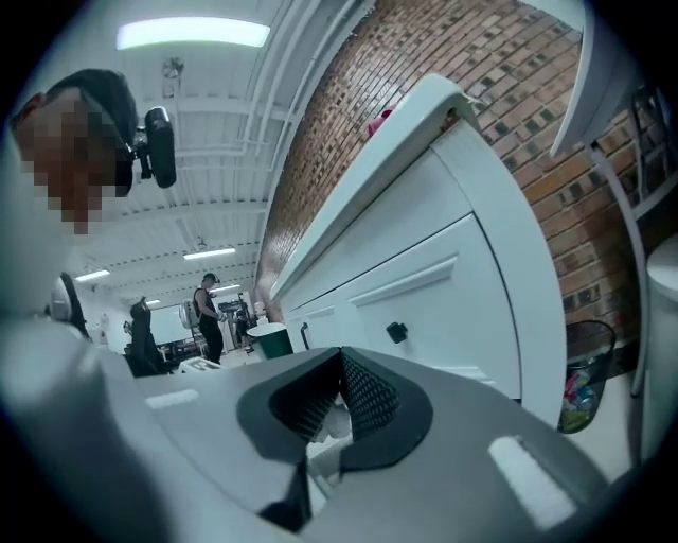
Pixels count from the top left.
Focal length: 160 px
Along the viewing direction, how far away is the spot at pixel (413,260)? (Unit: mm) Digits only.
195
Find the distance between the spot at pixel (249,191) and the camera. (Unit: mm) Digits only.
2402
Depth estimate for the spot at pixel (433,150), please. (Unit: mm) Digits only.
144
Which of the spot at pixel (442,160) and the spot at pixel (274,203) is the camera farther from?
spot at pixel (274,203)
does the camera sit more than 90 millimetres from the spot at pixel (443,162)
(Y/N)
Y.
